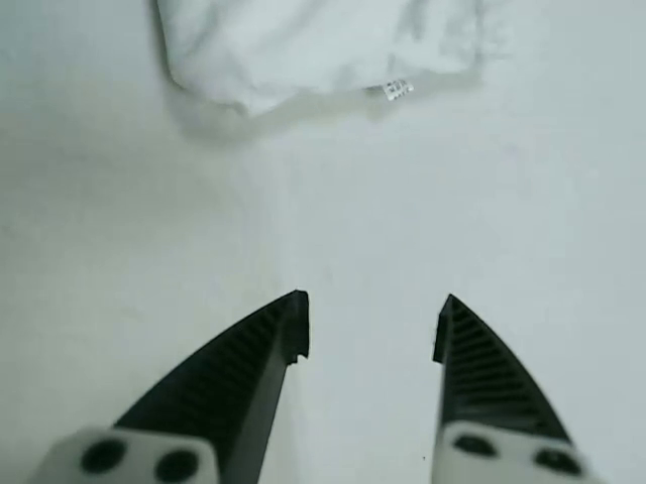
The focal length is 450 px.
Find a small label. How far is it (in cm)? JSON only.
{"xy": [400, 88], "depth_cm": 20.7}
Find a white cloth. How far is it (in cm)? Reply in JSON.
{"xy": [249, 52], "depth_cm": 18.9}
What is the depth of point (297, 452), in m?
0.25
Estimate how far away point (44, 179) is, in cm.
22.1
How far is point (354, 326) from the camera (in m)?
0.24
